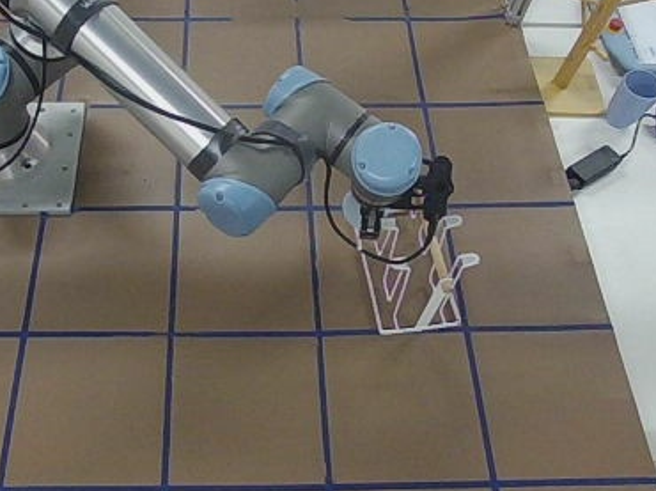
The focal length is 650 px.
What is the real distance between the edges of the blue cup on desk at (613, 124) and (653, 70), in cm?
12.4
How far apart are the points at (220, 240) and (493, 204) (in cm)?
49.7
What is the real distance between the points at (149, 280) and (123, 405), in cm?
21.4
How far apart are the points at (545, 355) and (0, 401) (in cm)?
85.6
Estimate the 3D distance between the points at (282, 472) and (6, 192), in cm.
68.5
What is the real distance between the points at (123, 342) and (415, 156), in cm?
57.7
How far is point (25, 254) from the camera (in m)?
1.138
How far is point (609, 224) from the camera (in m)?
1.249
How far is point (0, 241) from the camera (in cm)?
115.0
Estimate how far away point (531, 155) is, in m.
1.231
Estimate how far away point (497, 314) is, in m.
1.072
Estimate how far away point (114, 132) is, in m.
1.266
